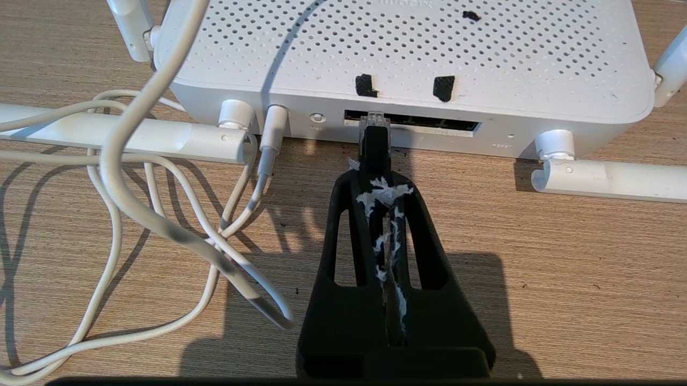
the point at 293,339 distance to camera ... 131 mm.
